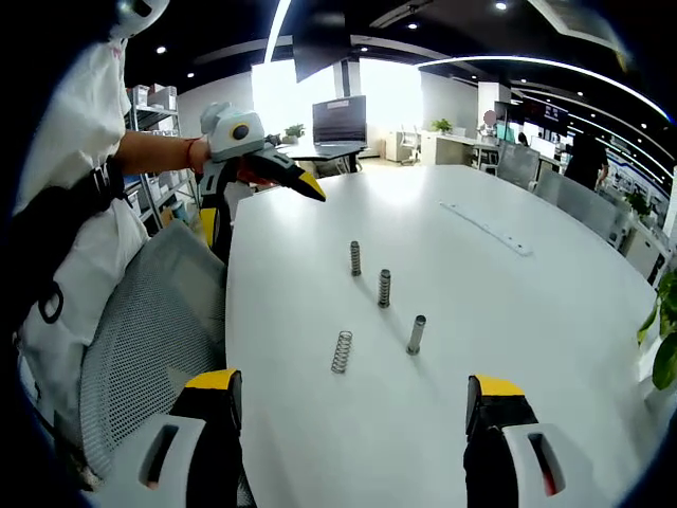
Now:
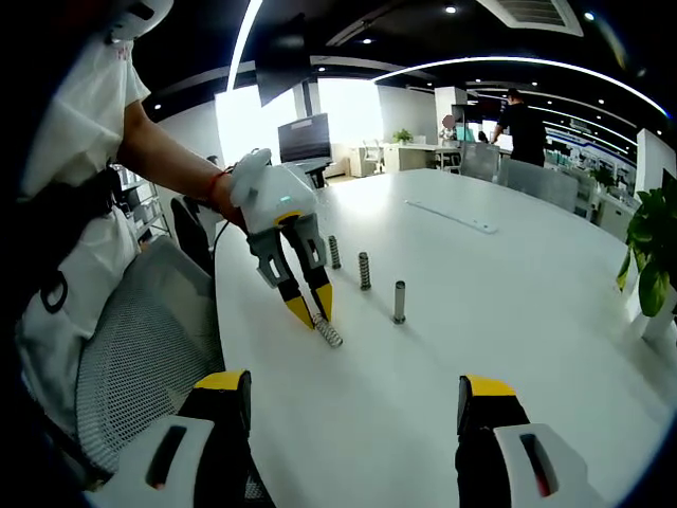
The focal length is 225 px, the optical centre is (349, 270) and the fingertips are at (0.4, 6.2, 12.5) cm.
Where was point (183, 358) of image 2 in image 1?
[190, 349]
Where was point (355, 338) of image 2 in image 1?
[366, 361]
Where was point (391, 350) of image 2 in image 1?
[401, 381]
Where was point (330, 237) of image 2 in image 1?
[353, 242]
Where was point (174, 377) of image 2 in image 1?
[179, 370]
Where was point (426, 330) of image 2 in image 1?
[439, 361]
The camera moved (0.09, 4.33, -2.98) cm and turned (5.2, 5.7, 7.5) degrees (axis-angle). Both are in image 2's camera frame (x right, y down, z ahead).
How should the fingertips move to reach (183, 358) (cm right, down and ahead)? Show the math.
Match in image 1: (190, 349)
Lens distortion: too large to triangulate
Estimated depth ≈ 21.9 cm
Right of the camera ≈ -21.8 cm
Down from the camera ≈ 11.5 cm
From the fingertips = (right, down, depth) - fingertips = (-21.8, 11.5, 21.9) - (0.4, 6.2, 12.5) = (-22.2, 5.3, 9.4) cm
Between the fingers? no
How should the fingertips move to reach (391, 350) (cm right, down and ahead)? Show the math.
Match in image 1: (401, 381)
Lens distortion: too large to triangulate
Estimated depth ≈ 24.1 cm
Right of the camera ≈ 4.9 cm
Down from the camera ≈ 9.2 cm
From the fingertips = (right, down, depth) - fingertips = (4.9, 9.2, 24.1) - (0.4, 6.2, 12.5) = (4.5, 3.0, 11.6) cm
Between the fingers? no
